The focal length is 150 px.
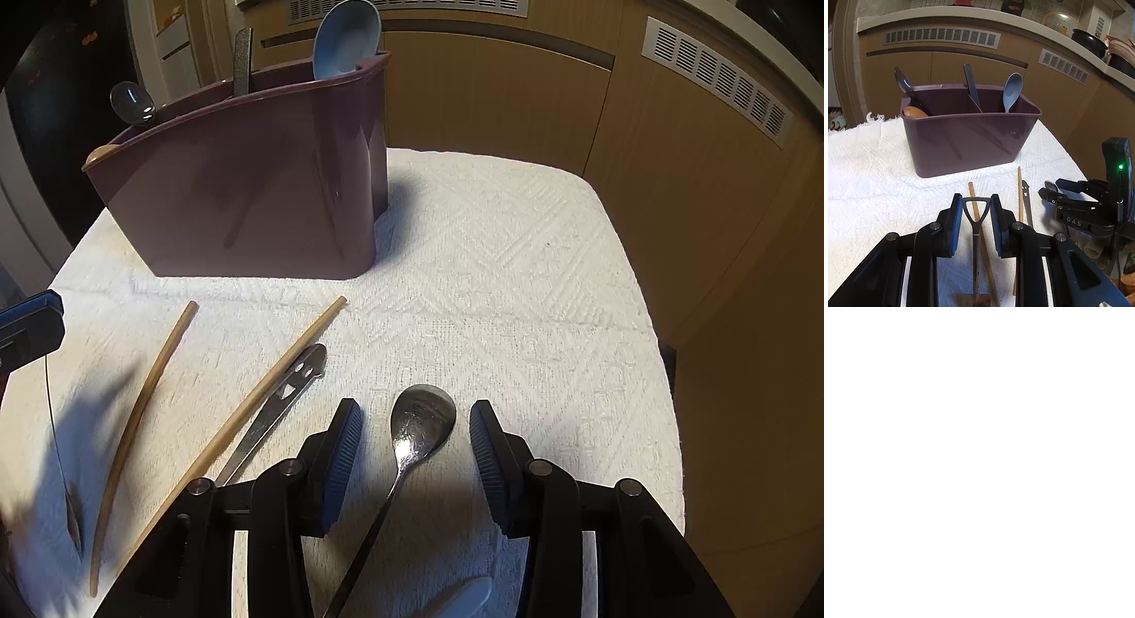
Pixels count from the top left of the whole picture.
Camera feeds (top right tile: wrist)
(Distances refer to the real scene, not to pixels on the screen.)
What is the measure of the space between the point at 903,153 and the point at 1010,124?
17.8 cm

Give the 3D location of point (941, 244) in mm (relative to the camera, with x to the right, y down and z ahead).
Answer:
(-21, 49, 64)

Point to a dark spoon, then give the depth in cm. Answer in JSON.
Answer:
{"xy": [902, 83], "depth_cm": 14.4}

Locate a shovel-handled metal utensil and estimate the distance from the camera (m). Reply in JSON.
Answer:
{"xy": [976, 212], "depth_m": 0.181}

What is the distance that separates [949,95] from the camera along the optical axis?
19.9 centimetres

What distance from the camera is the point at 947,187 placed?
0.652 ft

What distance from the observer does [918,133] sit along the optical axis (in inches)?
5.56

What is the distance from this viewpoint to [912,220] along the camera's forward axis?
15.4 centimetres

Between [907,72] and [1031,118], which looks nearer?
[1031,118]

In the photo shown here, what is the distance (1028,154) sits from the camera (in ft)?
0.945

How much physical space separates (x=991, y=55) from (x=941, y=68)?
0.242 m

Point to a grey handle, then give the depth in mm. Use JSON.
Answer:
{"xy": [971, 84], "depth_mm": 202}

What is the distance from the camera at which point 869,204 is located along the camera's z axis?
14.7 cm

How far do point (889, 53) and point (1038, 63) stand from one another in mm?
746

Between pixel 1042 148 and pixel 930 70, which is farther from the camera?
pixel 930 70

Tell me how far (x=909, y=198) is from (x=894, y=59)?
75.8 centimetres

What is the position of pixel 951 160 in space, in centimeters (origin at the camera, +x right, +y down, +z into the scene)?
(-4.1, 0.9, 19.3)

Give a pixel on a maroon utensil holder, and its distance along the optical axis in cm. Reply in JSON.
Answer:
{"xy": [968, 136], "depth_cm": 17.3}

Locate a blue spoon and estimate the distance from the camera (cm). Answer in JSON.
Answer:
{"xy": [1011, 90], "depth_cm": 22.8}

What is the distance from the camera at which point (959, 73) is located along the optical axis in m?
0.612

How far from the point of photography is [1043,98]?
0.661 metres

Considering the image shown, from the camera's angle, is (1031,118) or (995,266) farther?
(1031,118)
